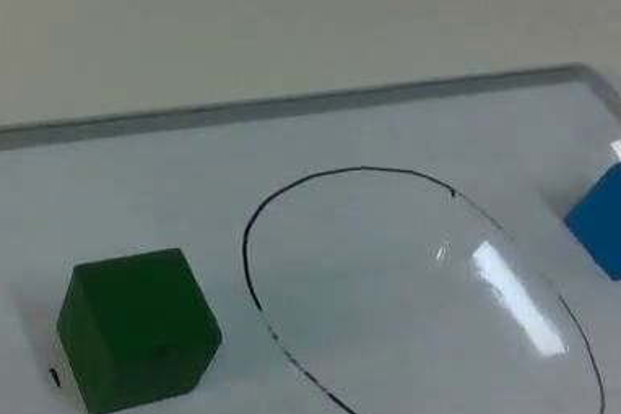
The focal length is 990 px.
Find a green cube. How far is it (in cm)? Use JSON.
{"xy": [137, 328], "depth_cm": 39.9}
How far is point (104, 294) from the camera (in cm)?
40.5
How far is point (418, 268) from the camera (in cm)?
54.2
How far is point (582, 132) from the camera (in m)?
0.664
